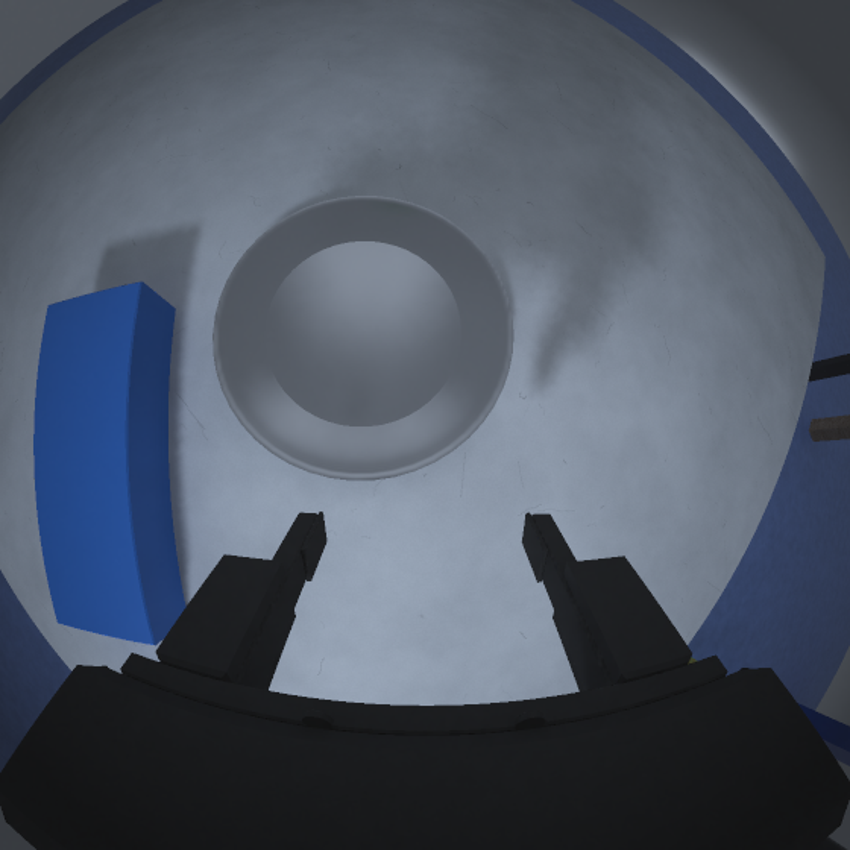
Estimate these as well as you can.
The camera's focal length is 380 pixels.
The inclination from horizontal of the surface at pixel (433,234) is 22 deg.
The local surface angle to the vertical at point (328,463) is 64 deg.
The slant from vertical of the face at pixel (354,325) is 90 deg.
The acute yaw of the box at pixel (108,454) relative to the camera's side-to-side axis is 87 deg.
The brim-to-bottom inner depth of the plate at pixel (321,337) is 9 mm.
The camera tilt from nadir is 9 deg.
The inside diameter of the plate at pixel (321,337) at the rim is 136 mm.
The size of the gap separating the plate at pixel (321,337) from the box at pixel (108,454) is 28 mm.
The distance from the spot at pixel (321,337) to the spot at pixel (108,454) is 108 mm.
